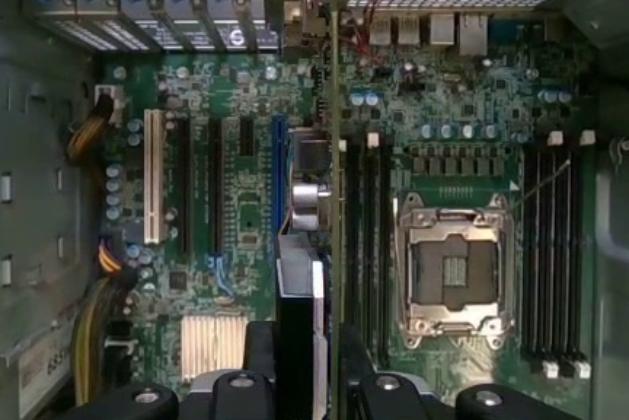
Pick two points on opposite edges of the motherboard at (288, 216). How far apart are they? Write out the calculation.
True size ≈ 31.6 cm
Edges: (102, 216), (590, 216)
Size in the image = 590 - 102 = 488 px
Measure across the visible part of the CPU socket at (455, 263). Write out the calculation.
True size ≈ 8.2 cm
Edges: (455, 209), (455, 334)
Size in the image = 334 - 209 = 125 px
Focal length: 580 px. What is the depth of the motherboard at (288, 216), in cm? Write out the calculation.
Depth = focal length * true size / size in the image = 580 * 31.6 / 488 = 37.6 cm
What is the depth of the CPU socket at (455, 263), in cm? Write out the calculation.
Depth = focal length * true size / size in the image = 580 * 8.2 / 125 = 38.0 cm
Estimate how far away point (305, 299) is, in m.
0.12
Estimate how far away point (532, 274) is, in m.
0.37
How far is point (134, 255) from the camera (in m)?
0.38
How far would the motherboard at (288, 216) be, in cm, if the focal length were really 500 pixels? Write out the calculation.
Depth = focal length * true size / size in the image = 500 * 31.6 / 488 = 32.4 cm
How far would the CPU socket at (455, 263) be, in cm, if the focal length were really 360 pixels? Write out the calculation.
Depth = focal length * true size / size in the image = 360 * 8.2 / 125 = 23.6 cm
